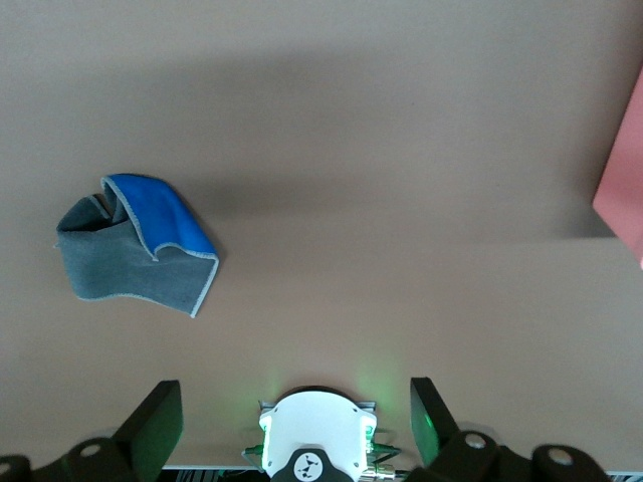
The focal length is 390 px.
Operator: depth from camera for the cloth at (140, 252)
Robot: 44.7 cm.
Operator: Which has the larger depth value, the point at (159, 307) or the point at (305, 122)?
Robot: The point at (159, 307).
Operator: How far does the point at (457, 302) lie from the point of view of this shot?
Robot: 49.5 cm.
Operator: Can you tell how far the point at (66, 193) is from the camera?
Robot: 43.8 cm.
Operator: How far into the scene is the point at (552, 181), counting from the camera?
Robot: 40.1 cm.
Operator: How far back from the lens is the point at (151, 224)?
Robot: 41.7 cm.
